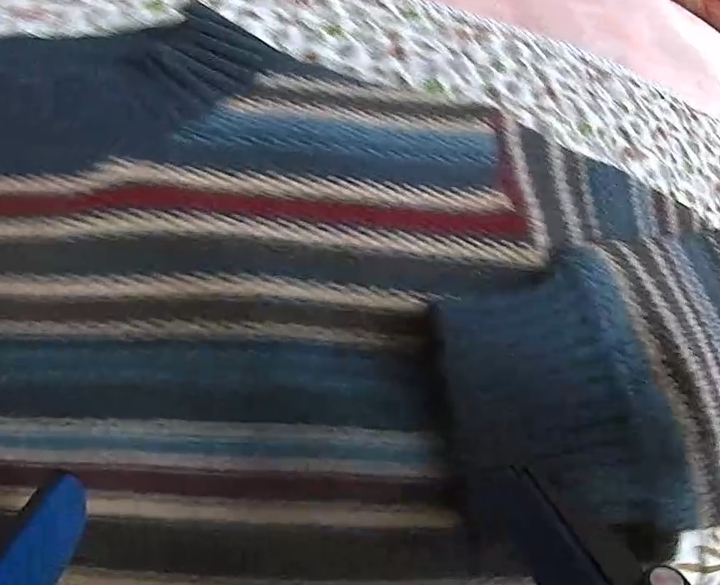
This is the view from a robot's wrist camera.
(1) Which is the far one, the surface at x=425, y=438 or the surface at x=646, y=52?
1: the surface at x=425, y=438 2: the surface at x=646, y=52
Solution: 2: the surface at x=646, y=52
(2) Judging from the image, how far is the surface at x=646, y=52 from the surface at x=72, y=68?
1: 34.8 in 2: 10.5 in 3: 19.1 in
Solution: 3: 19.1 in
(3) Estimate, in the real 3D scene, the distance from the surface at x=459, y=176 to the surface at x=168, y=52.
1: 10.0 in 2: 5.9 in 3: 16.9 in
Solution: 2: 5.9 in
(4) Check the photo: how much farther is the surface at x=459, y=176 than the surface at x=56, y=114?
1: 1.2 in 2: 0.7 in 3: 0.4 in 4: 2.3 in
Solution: 4: 2.3 in
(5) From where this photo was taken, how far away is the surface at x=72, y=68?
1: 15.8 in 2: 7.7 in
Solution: 2: 7.7 in
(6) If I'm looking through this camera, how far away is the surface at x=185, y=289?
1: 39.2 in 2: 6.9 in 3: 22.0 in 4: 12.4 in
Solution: 2: 6.9 in
